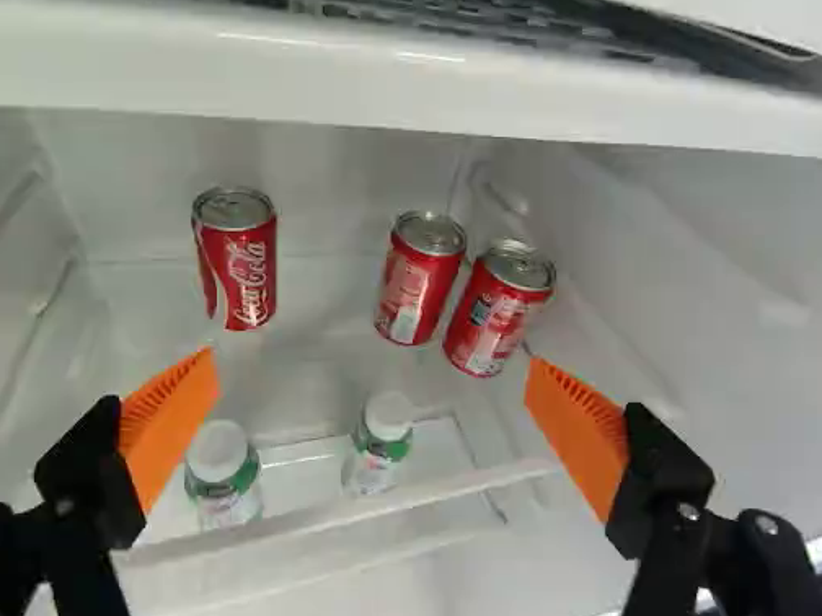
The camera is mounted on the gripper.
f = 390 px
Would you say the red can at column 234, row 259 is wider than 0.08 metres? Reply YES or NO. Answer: NO
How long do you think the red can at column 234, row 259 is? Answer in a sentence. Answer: The overall length of the red can at column 234, row 259 works out to 0.109 metres.
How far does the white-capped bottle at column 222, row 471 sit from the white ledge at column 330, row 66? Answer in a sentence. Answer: The straight-line distance between the white ledge at column 330, row 66 and the white-capped bottle at column 222, row 471 is 0.284 metres.
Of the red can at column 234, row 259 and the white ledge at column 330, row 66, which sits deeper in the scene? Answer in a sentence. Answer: Between the red can at column 234, row 259 and the white ledge at column 330, row 66, the one lying at greater depth is the red can.
